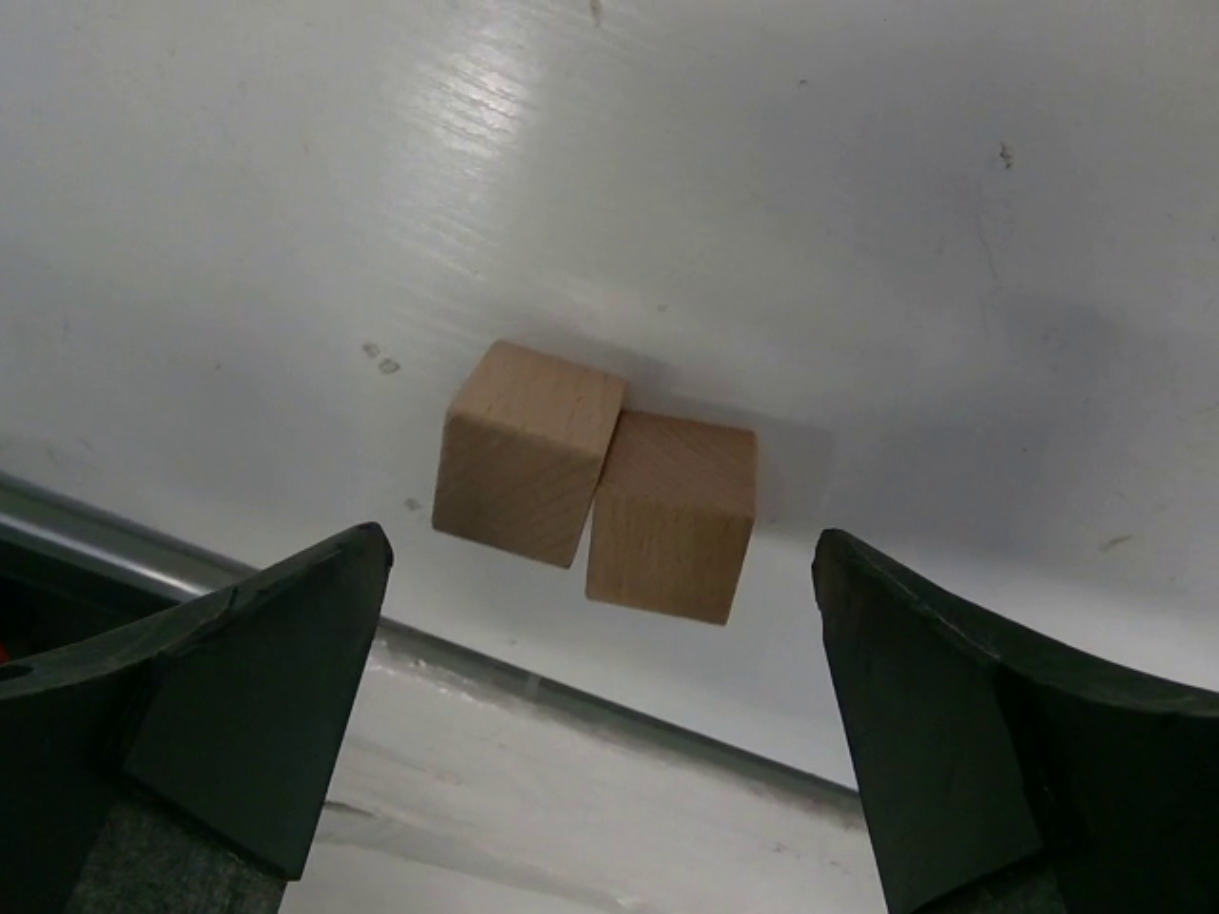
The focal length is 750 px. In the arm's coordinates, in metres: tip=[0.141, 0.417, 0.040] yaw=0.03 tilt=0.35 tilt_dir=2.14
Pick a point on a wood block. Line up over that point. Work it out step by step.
Wood block: at (530, 419)
Spot straight below the gripper: (598, 546)
Gap right in the picture ≈ -0.014 m
Gap up in the picture ≈ 0.023 m
Picture right, in the arm's axes = (cos(yaw), sin(yaw)) = (cos(0.03), sin(0.03)) = (1.000, 0.030)
Picture up, in the arm's axes = (-sin(yaw), cos(yaw)) = (-0.030, 1.000)
Move = gap right · picture right + gap up · picture up = -0.014 · (1.000, 0.030) + 0.023 · (-0.030, 1.000) = (-0.015, 0.023) m
New position = tip + move = (0.141, 0.417) + (-0.015, 0.023) = (0.126, 0.440) m
Length of the move = √((-0.015)² + 0.023²) = 0.027 m
Lined up to begin with (within 0.02 m)? 0.027 ≥ 0.02, so no
